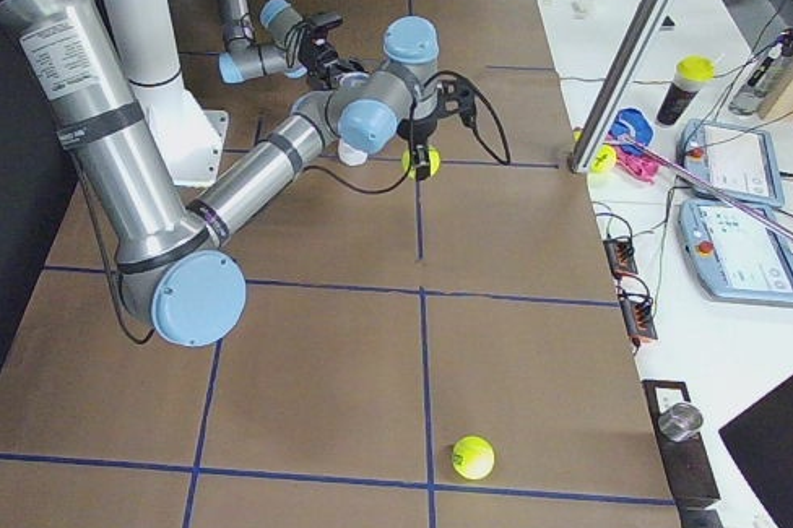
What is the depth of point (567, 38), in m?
1.955
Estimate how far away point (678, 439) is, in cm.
108.5
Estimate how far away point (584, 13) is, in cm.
204.4
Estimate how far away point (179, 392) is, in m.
1.108
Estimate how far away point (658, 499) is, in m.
0.992
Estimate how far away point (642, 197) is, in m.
1.542
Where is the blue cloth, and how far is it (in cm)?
(631, 129), 167.9 cm
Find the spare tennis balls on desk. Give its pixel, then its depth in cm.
(606, 158), 154.7 cm
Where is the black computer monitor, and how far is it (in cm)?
(782, 445), 88.4 cm
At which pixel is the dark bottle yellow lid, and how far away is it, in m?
(693, 70), 1.562 m
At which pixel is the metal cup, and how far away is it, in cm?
(676, 423), 108.0 cm
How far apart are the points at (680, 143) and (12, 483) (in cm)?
179.7
